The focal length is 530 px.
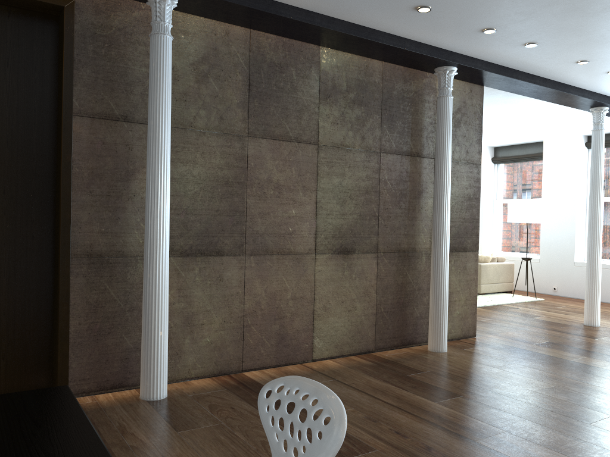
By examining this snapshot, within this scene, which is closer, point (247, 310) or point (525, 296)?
point (247, 310)

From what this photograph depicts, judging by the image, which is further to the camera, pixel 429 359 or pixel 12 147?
pixel 429 359

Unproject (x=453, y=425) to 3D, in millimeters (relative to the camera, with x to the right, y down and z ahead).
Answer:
(968, 1282, 3440)

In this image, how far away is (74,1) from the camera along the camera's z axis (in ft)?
12.1

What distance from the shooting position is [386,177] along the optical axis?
5314mm

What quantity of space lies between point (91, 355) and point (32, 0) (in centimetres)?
249

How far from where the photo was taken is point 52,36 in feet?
12.6

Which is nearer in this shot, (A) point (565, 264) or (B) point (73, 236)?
(B) point (73, 236)

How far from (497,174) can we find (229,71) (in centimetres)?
862

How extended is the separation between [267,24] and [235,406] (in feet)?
9.74

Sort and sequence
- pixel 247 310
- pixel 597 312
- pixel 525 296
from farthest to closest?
pixel 525 296
pixel 597 312
pixel 247 310

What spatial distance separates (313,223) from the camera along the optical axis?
15.9 feet

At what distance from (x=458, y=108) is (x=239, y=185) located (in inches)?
112

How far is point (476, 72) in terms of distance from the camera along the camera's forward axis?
5514 mm

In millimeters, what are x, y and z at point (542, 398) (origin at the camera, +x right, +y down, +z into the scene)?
(1811, 1294, 4019)

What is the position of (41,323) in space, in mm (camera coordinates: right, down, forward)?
(-1918, 691, 3845)

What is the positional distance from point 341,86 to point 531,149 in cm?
717

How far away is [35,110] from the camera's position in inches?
149

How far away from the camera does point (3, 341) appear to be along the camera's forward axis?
146 inches

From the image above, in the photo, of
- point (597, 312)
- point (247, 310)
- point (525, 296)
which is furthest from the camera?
point (525, 296)

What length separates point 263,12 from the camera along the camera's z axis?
13.3 ft

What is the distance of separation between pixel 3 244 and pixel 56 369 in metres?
0.96

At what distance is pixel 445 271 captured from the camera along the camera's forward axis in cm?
537
